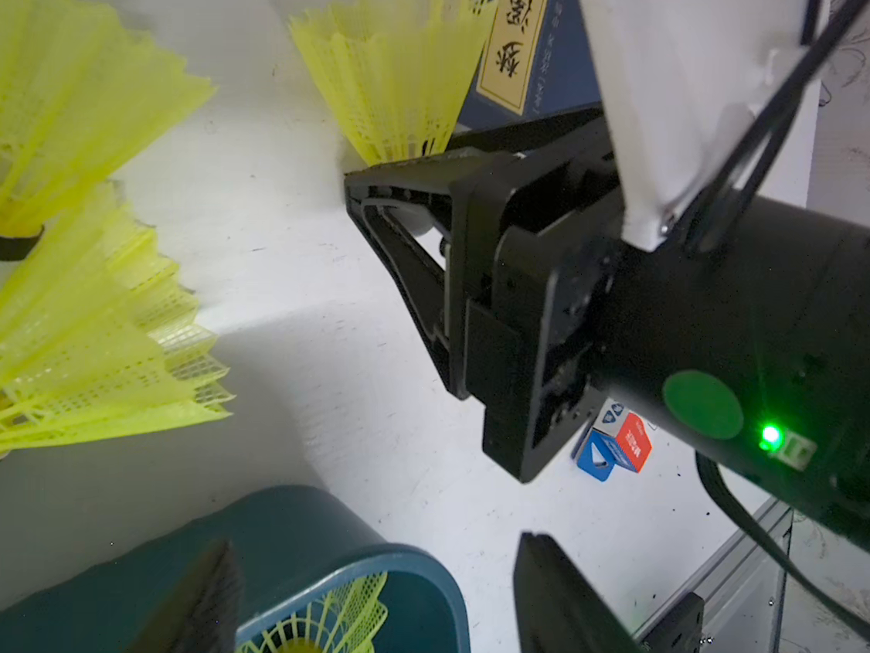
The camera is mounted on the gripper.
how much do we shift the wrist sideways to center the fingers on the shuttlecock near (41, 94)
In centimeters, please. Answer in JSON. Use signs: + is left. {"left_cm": 6.9}
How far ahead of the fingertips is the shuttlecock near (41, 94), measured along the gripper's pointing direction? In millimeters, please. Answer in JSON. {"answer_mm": 46}
